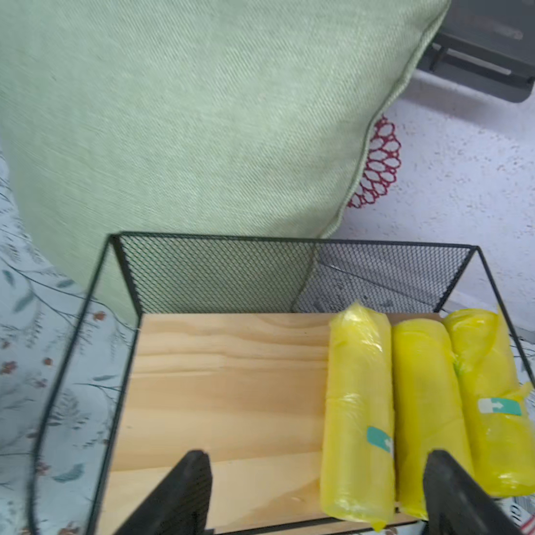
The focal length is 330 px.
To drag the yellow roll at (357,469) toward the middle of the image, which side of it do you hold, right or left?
left
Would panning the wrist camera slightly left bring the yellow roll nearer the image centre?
no
